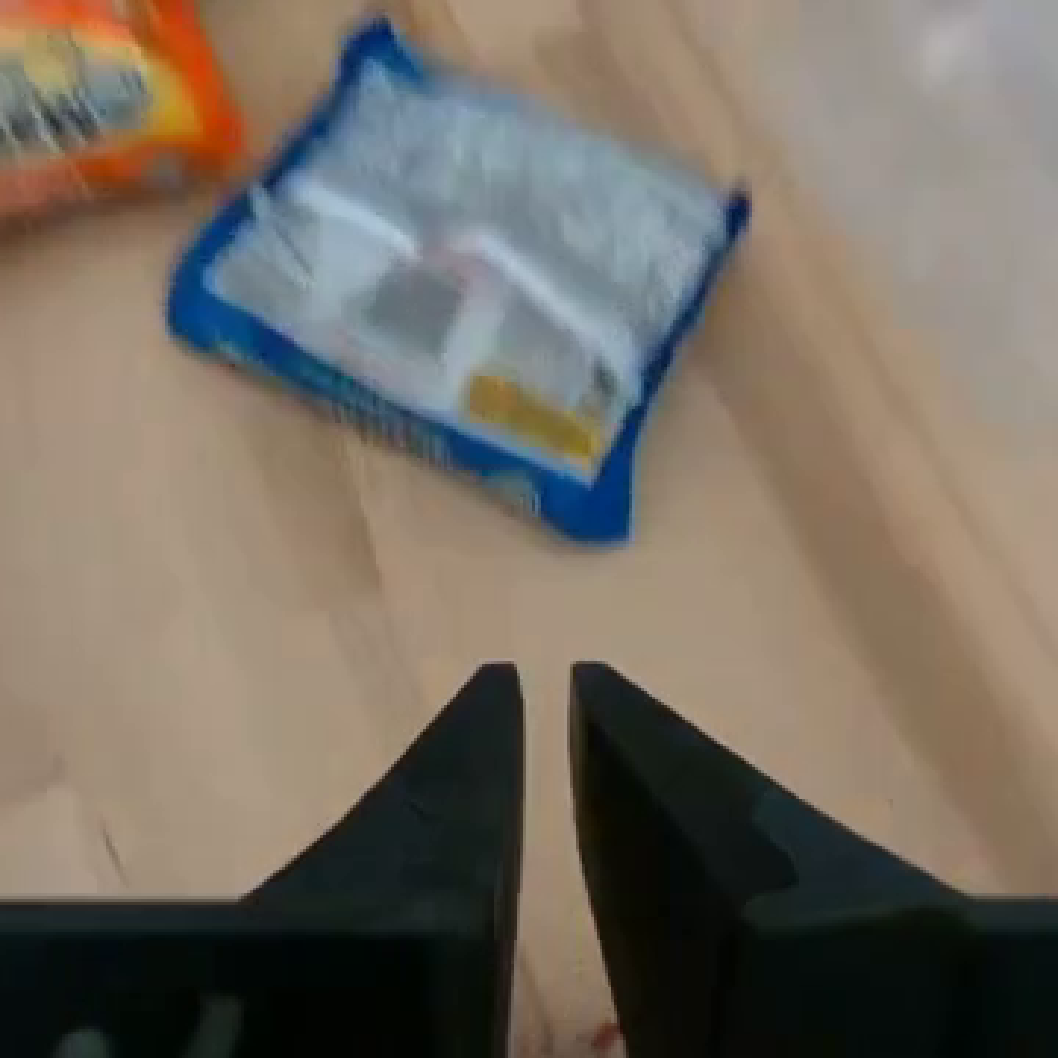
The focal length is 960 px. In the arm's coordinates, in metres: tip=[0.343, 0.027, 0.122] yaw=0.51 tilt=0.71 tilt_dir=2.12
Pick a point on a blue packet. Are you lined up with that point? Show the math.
Blue packet: pixel (456, 280)
Going straight down, the gripper lands at: (521, 796)
Offset right in the image ≈ -0.016 m
Offset up in the image ≈ 0.134 m
Image right, in the arm's axes = (cos(yaw), sin(yaw)) = (cos(0.51), sin(0.51)) = (0.873, 0.488)
Image up, in the arm's axes = (-sin(yaw), cos(yaw)) = (-0.488, 0.873)
Move = offset right * image right + offset up * image up = -0.016 * (0.873, 0.488) + 0.134 * (-0.488, 0.873) = (-0.079, 0.109) m
Target = tip + move = (0.343, 0.027) + (-0.079, 0.109) = (0.264, 0.136) m
Length of the move = sqrt((-0.079)^2 + 0.109^2) = 0.135 m
Lined up (within 0.02 m)? 0.135 >= 0.02, so no
